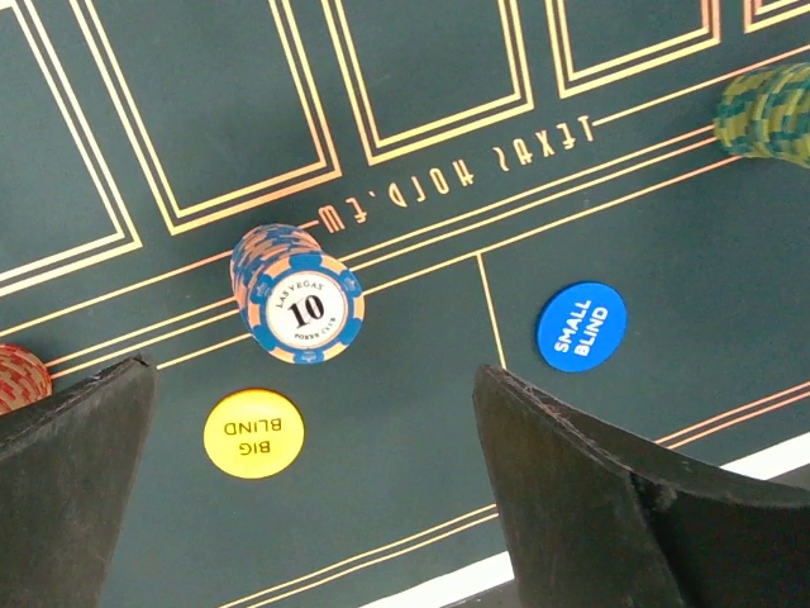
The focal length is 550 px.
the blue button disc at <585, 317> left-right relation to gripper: Right.
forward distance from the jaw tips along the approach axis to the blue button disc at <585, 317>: 94 mm.
